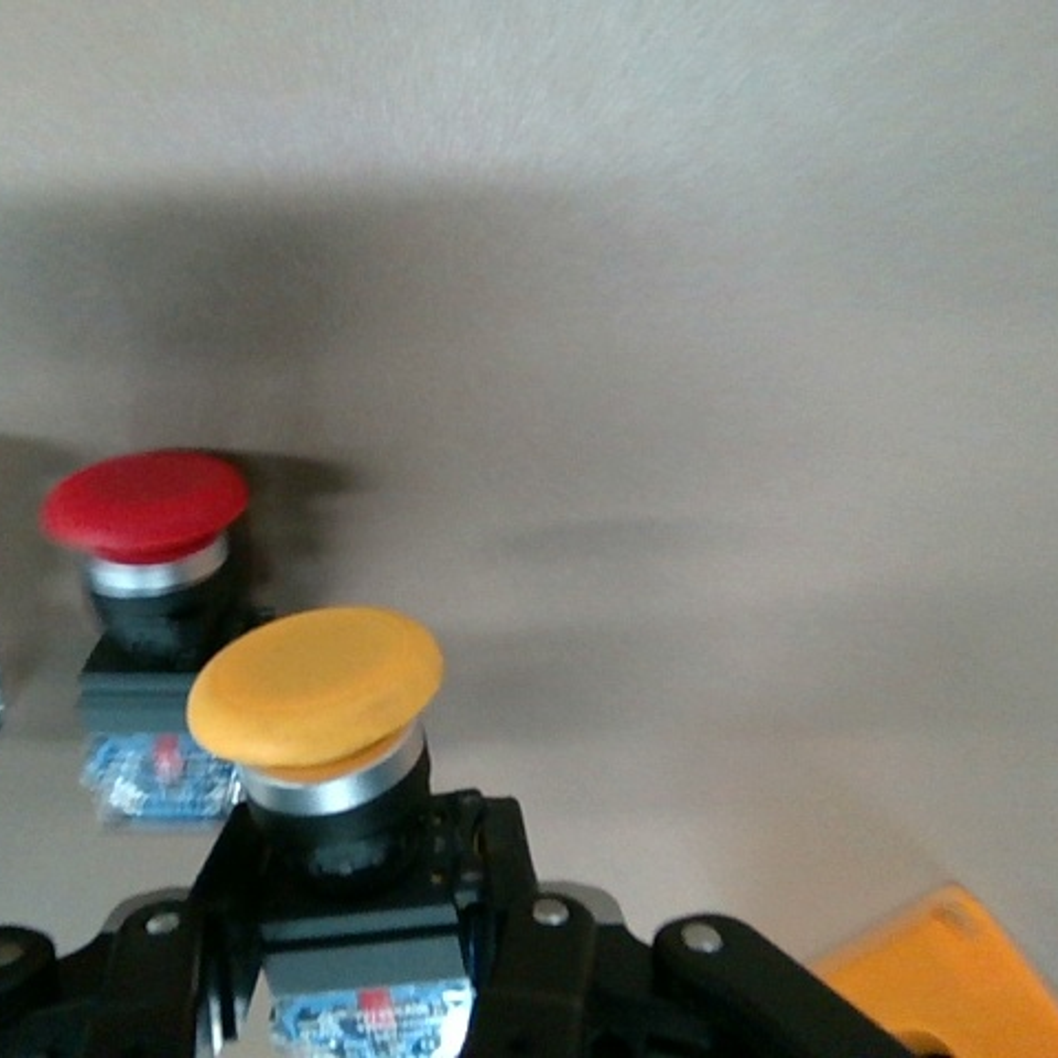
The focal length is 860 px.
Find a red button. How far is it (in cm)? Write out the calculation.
Location: (144, 508)
Endpoints: (42, 506), (243, 506)
Size in pixels = 243 − 42 = 201 px
True size ≈ 3.9 cm
Depth = focal length × true size ÷ size in pixels = 860 × 3.9 ÷ 201 = 16.7 cm
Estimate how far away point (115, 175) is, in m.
0.163
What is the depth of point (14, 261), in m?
0.170
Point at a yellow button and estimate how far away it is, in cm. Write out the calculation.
Location: (305, 693)
Endpoints: (190, 728), (438, 650)
Size in pixels = √((438 − 190)² + (728 − 650)²) = 260 px
True size ≈ 3.9 cm
Depth = focal length × true size ÷ size in pixels = 860 × 3.9 ÷ 260 = 12.9 cm
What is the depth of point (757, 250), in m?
0.168
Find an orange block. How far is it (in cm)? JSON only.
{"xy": [937, 975], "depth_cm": 21.7}
